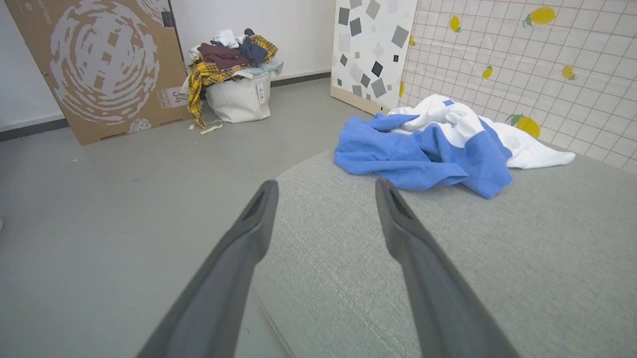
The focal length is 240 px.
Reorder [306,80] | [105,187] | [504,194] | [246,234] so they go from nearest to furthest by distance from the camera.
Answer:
1. [246,234]
2. [504,194]
3. [105,187]
4. [306,80]

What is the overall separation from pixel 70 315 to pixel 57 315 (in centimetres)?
3.5

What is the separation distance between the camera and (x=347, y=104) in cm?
163.2

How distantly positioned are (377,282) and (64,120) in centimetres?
191.0

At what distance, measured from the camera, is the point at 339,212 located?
29.9 centimetres

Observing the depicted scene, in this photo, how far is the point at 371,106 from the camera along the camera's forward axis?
144.7 centimetres

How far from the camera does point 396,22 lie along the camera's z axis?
3.716 feet

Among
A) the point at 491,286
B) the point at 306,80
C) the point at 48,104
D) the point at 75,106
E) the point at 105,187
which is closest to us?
the point at 491,286

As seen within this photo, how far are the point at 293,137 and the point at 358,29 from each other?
0.69 m

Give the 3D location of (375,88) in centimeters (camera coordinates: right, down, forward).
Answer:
(32.9, -45.9, 136.9)

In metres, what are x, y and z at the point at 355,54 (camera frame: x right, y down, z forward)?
(0.219, -0.669, 1.400)

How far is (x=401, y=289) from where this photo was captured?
0.22 meters

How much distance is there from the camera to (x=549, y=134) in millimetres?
820

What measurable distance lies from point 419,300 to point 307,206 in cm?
24.6

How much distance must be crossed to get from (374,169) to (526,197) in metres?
0.19

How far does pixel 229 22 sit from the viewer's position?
1.49 meters

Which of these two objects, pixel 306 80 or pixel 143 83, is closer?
pixel 143 83

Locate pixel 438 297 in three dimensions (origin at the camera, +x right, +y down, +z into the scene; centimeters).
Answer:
(3.2, 3.4, 6.4)

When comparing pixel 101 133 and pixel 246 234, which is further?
pixel 101 133

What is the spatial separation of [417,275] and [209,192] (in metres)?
0.97

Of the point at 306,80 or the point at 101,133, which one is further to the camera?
the point at 306,80

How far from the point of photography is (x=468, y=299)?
0.198 feet

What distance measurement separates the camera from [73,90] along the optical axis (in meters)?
1.05
